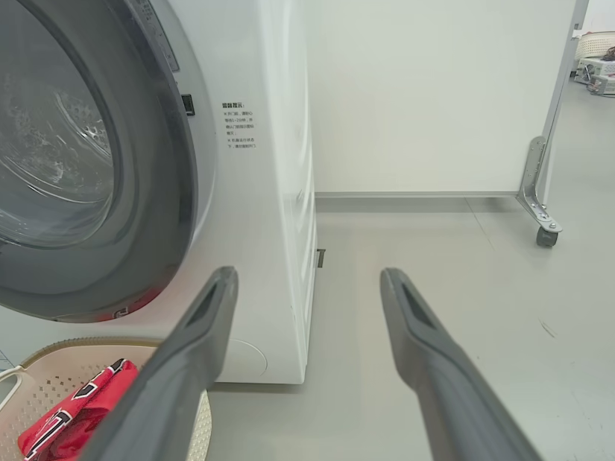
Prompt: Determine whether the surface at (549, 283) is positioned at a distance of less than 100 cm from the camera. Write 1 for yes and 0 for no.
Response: 1

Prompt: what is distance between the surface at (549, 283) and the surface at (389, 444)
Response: 52.3 cm

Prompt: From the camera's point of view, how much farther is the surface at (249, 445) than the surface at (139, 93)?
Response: 20.7 cm

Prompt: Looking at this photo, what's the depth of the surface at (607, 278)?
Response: 78.7 cm

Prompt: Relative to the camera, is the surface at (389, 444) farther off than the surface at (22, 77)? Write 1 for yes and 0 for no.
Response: 1

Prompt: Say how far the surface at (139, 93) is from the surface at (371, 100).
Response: 70.2 cm

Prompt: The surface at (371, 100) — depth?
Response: 91.0 cm

